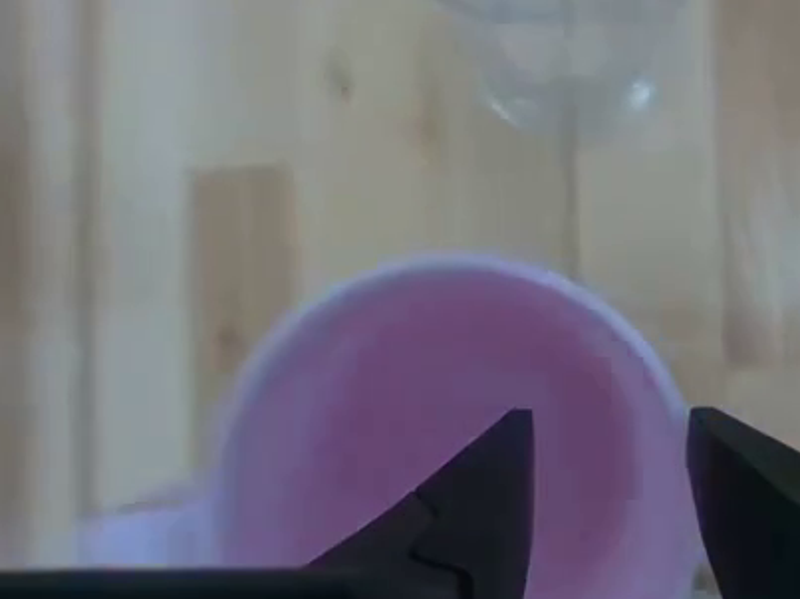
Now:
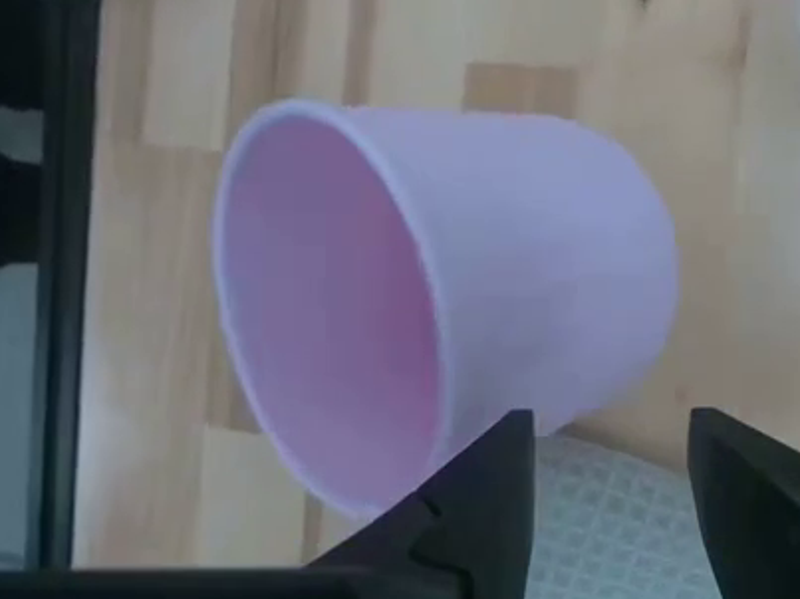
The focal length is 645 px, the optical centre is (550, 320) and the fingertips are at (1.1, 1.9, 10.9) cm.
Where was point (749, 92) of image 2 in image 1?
[447, 156]
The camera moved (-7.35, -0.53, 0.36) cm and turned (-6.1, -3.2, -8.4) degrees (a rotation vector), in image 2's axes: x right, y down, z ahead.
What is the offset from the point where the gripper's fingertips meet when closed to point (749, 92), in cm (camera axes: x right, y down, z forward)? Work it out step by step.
Match in image 1: (447, 156)
Lens distortion: small
With the camera's turn undone = (447, 156) rotated by (6.1, 3.2, 8.4) degrees = (511, 71)
Shift in x = 511 - 749 = -238 px
Pixels from centre = 511 - 550 = -39 px
Depth = (focal length × move right - pixels from centre × move ahead) / shift = (645 × (-7.35) - (-39) × 0.36) / (-238) = (-4740.75 - (-14.04)) / (-238) = -4726.71 / (-238) = 19.9 cm
Right of the camera = (x - centre x) × depth / focal length = (749 - 550) × 19.9 / 645 = 6.1 cm
Down from the camera = (y - centre y) × depth / focal length = (92 - 320) × 19.9 / 645 = -7.0 cm
From the fingertips = (right, down, depth) - fingertips = (6.1, -7.0, 19.9) - (1.1, 1.9, 10.9) = (5.0, -8.9, 9.0) cm
Would closing now pinch that exact spot? no
